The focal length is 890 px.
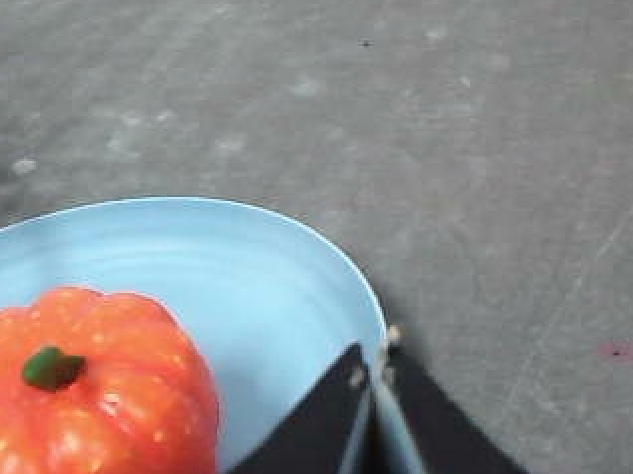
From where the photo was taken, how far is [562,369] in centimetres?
28.5

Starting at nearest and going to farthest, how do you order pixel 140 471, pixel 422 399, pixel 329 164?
pixel 422 399 → pixel 140 471 → pixel 329 164

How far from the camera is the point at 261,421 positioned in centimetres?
28.5

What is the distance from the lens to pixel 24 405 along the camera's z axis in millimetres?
228

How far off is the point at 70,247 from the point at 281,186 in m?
0.09

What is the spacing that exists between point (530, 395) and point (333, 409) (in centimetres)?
18.7

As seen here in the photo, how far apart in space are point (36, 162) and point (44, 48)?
145mm

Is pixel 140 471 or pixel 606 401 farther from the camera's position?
pixel 606 401

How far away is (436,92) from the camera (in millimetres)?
445

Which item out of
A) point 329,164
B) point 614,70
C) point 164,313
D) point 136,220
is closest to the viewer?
point 164,313

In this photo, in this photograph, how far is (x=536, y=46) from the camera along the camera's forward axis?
467 mm

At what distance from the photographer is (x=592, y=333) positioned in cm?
29.5

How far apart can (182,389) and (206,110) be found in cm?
25.2

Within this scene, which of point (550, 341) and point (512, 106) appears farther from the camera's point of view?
point (512, 106)

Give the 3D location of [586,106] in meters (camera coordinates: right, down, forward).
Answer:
(0.126, -0.061, 0.411)

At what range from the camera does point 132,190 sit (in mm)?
412

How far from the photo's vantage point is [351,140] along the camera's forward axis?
1.375 feet

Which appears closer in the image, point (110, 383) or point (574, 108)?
point (110, 383)

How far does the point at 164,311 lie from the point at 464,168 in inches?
6.83

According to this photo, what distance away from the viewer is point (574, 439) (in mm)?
263

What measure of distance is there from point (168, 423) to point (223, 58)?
1.055ft

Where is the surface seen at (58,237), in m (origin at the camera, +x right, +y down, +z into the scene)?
(-0.099, 0.000, 0.355)

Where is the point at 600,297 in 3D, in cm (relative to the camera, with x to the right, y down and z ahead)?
(9.8, 2.1, 30.7)
